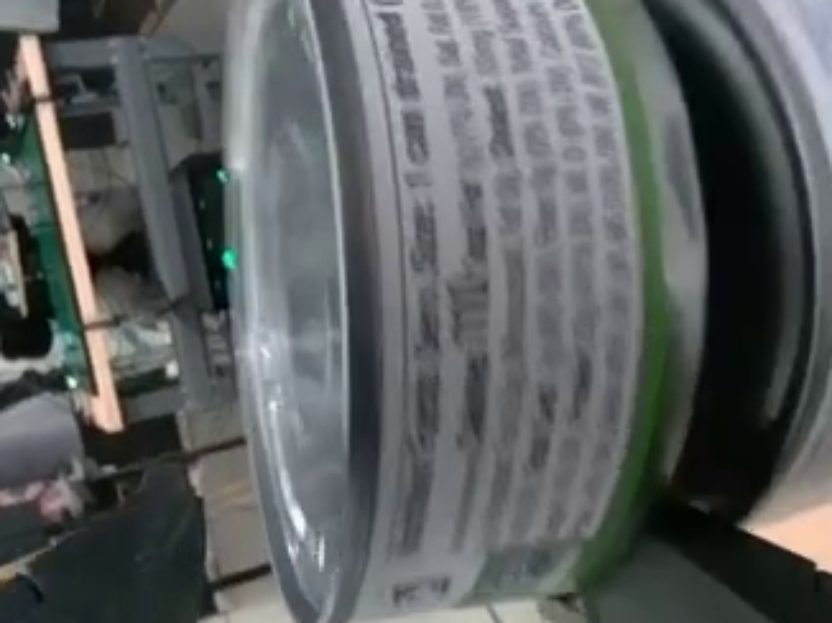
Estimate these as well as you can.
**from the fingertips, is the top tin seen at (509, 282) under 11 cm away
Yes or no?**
yes

